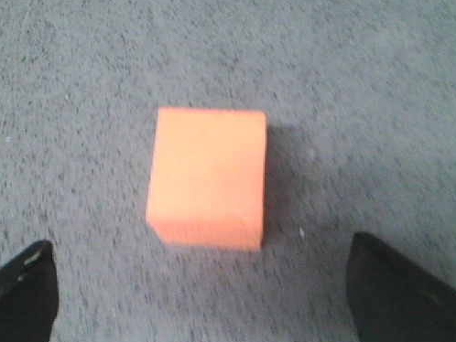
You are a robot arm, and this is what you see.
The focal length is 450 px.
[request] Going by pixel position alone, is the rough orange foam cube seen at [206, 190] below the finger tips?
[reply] no
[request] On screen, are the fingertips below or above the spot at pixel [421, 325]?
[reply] above
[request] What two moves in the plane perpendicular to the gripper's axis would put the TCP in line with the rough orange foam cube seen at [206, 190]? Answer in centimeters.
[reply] left: 0.1cm, down: 3.2cm
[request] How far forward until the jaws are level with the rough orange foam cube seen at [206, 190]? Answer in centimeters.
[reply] 11.2cm
